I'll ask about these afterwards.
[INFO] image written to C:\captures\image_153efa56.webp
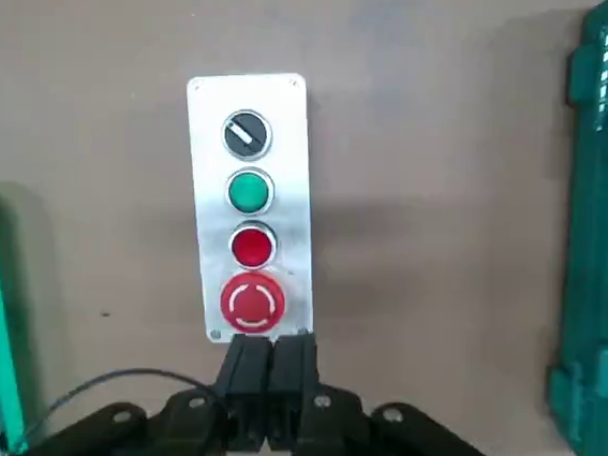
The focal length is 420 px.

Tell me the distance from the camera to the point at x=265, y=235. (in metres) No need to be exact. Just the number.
0.25
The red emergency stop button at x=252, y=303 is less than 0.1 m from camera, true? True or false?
false
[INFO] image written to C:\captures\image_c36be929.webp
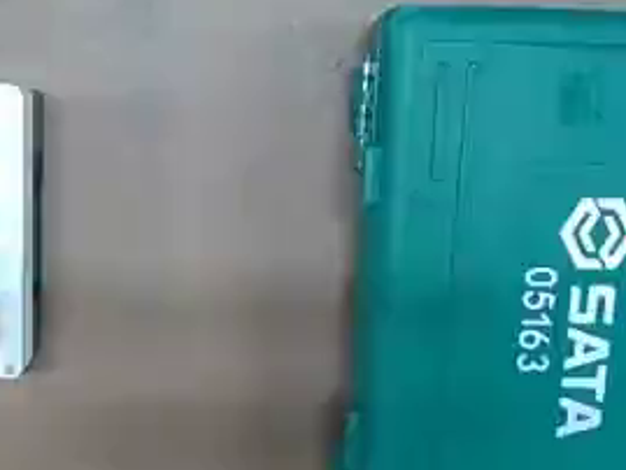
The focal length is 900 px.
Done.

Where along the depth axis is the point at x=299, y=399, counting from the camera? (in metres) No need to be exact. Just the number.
0.60
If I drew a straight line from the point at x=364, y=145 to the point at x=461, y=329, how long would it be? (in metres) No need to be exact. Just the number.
0.12
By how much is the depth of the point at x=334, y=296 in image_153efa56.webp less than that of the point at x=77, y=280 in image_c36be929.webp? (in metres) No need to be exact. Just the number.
0.23
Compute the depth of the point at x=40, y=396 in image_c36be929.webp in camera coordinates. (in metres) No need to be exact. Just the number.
0.58
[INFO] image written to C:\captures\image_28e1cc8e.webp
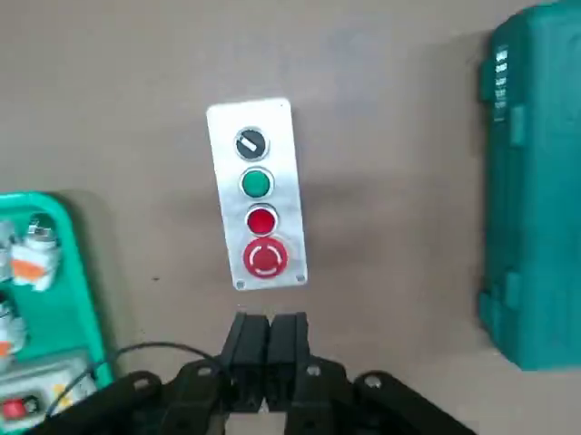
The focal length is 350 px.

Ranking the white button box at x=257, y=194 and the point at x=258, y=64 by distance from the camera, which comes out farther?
point at x=258, y=64
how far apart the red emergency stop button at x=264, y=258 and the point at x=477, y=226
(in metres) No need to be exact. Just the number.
0.25
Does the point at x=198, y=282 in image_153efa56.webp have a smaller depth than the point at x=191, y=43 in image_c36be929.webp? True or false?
true
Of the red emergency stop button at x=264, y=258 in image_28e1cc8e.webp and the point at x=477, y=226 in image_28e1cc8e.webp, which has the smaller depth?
red emergency stop button at x=264, y=258 in image_28e1cc8e.webp
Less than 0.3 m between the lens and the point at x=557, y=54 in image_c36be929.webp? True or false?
false
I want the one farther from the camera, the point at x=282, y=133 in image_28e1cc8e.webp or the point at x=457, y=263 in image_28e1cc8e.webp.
point at x=457, y=263 in image_28e1cc8e.webp
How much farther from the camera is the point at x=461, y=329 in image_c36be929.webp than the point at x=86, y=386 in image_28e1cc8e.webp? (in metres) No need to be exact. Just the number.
0.14
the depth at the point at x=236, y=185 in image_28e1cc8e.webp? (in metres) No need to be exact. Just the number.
0.30
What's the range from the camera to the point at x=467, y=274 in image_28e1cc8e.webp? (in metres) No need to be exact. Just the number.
0.40
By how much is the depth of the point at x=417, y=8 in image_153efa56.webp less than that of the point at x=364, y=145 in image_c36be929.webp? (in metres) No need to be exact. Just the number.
0.24
